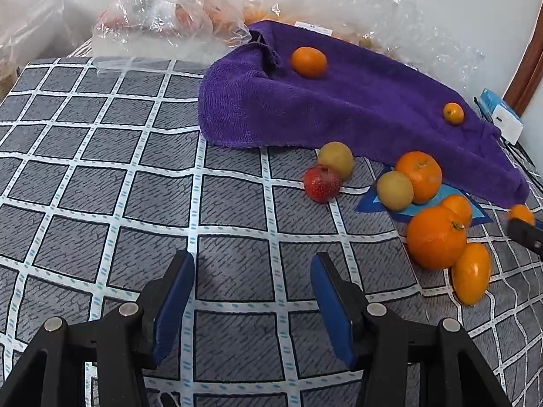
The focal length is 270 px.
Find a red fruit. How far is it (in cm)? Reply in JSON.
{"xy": [322, 180], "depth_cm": 15.1}
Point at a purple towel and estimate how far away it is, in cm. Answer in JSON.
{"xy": [373, 104], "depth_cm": 26.1}
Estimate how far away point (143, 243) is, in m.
0.121
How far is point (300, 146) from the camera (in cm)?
19.1
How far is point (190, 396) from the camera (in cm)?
7.8
